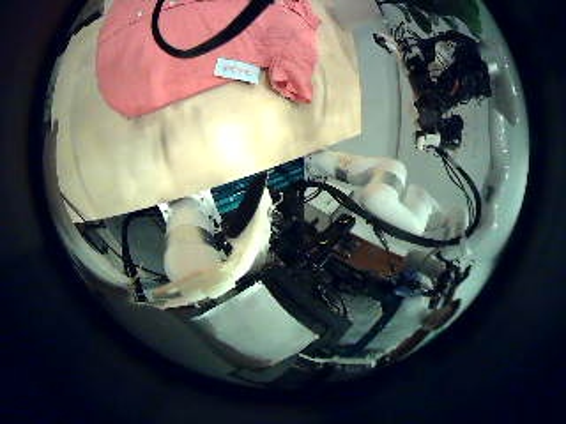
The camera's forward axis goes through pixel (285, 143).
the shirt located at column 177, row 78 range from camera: 19.0 cm
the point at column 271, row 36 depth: 29.0 cm
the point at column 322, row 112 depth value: 45.1 cm
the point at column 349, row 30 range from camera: 52.3 cm
